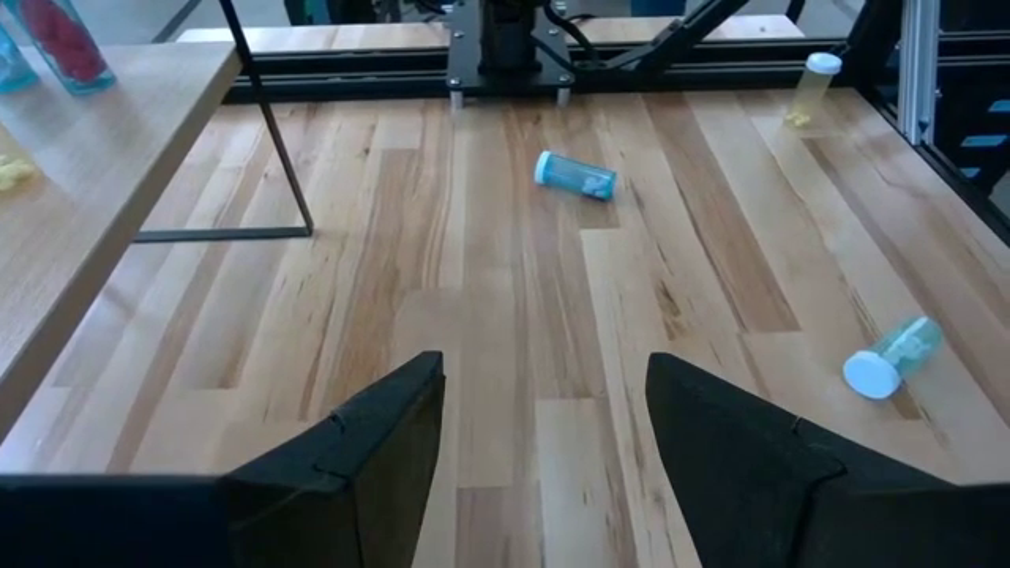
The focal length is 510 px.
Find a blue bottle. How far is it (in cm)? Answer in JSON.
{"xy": [875, 369], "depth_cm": 28.5}
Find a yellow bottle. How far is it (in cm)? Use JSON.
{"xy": [822, 70], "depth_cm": 43.7}
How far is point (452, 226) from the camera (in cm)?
39.6
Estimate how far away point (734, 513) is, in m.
0.075
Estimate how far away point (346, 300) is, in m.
0.350
